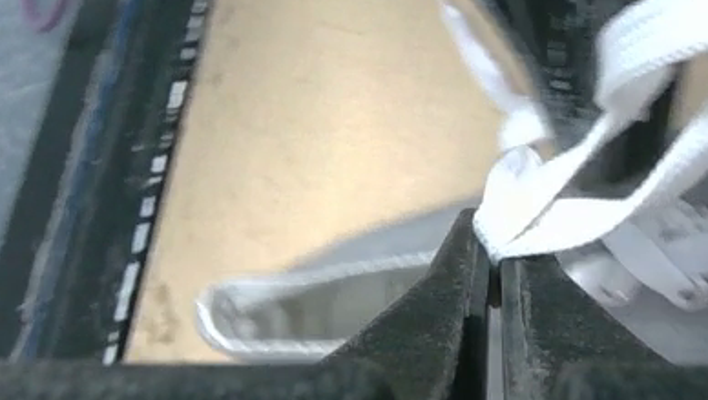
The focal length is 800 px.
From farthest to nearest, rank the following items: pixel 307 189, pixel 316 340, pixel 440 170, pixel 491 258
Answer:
pixel 307 189
pixel 440 170
pixel 316 340
pixel 491 258

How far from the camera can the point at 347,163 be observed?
0.323 metres

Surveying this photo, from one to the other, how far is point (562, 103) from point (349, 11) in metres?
0.216

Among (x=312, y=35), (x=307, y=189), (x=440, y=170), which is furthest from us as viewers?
(x=312, y=35)

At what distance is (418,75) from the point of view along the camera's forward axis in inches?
12.20

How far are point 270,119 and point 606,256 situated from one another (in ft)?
0.714

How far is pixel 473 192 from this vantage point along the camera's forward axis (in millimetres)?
278

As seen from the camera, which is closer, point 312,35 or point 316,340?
point 316,340

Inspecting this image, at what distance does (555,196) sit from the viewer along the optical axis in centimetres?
14.0

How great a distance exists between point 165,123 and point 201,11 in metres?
0.059

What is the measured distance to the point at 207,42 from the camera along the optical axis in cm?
40.7

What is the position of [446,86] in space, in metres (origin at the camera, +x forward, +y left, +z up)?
(0.300, -0.035, 0.043)

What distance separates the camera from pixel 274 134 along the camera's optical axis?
357mm

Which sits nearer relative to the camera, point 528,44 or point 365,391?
point 365,391

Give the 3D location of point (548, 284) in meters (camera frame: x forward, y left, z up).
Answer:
(0.102, -0.025, -0.011)

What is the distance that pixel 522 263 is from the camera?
0.110 metres

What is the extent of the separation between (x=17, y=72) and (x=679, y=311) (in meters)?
0.443

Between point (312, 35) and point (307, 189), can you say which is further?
point (312, 35)

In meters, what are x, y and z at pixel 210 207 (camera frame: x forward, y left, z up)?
(0.371, 0.062, -0.003)

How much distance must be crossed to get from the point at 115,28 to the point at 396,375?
0.416 meters

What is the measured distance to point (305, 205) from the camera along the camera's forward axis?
13.09 inches

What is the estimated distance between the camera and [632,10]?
118 mm

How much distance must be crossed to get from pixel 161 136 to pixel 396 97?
0.462ft
